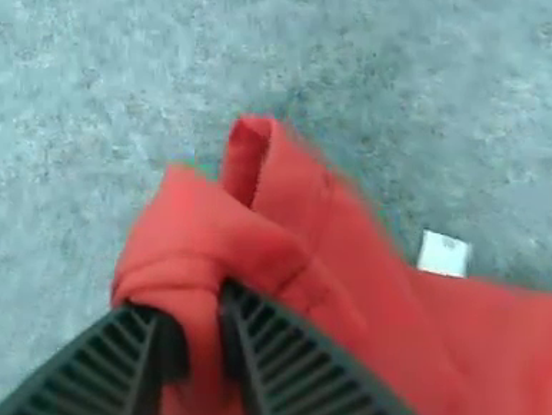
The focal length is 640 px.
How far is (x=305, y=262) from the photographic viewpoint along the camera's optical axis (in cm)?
14.5

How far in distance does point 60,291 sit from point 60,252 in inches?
0.50

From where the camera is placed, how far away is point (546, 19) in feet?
0.76

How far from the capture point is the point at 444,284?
18.8 cm

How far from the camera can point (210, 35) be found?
0.753 feet

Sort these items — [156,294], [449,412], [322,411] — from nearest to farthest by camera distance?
[322,411], [156,294], [449,412]

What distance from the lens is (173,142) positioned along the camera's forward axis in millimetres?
218

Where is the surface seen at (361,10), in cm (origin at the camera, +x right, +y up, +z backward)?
(3.0, 7.1, -23.3)

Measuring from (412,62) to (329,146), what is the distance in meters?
0.04

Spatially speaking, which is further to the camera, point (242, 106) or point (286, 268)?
point (242, 106)

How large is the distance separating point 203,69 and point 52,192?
2.65 inches

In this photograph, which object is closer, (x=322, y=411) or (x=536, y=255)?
(x=322, y=411)

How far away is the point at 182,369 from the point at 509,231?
0.13 meters

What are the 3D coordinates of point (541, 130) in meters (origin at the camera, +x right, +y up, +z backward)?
(0.088, 0.026, -0.220)

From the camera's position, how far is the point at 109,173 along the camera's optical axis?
8.44 inches

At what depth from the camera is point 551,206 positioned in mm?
213

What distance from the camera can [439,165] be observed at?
21.6cm

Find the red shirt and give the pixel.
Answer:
[355,318]
